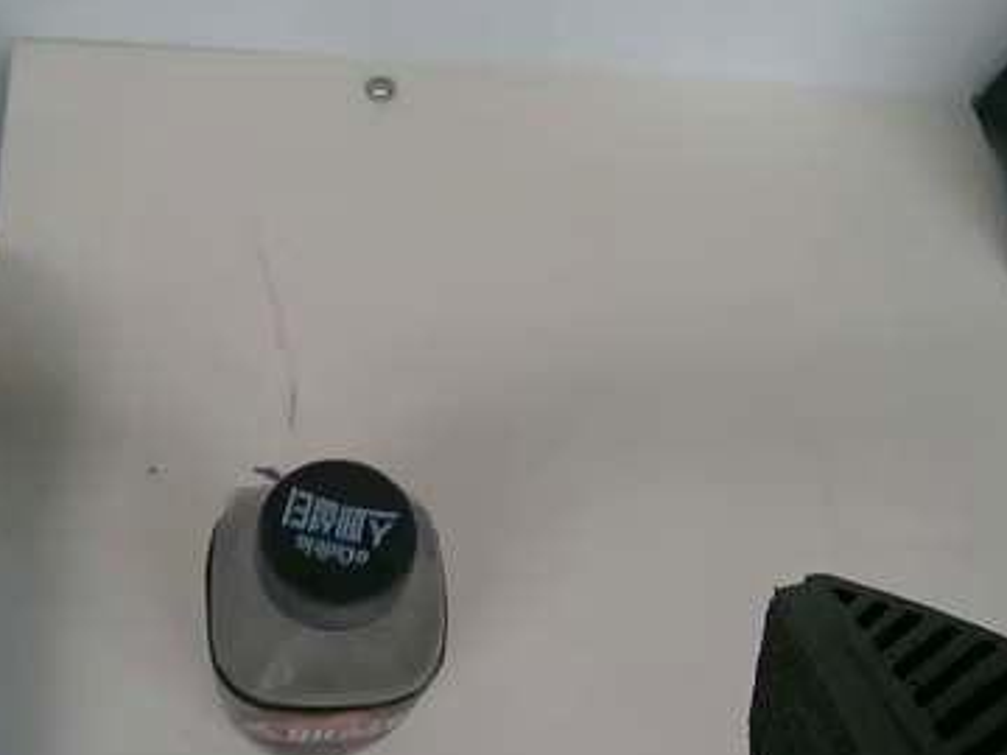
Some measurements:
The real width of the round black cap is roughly 0.04m.
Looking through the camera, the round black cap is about 0.26m away.
